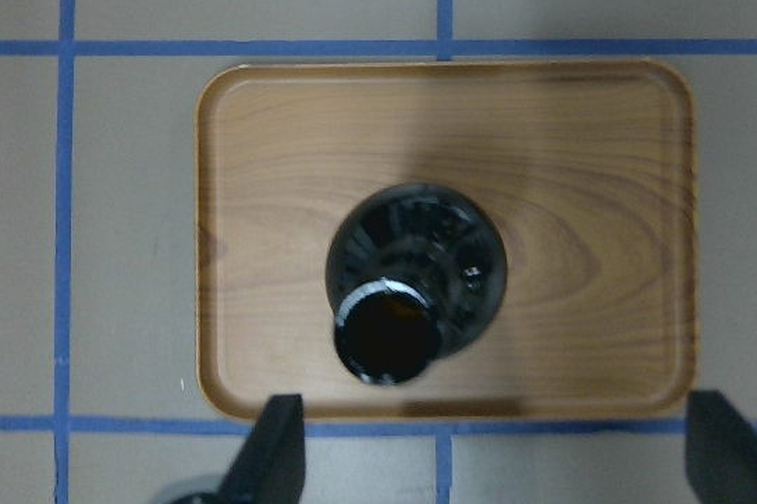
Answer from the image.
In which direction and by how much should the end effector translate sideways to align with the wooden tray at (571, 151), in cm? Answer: 7.0 centimetres to the right
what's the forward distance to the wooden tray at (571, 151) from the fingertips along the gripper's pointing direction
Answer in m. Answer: 0.252 metres
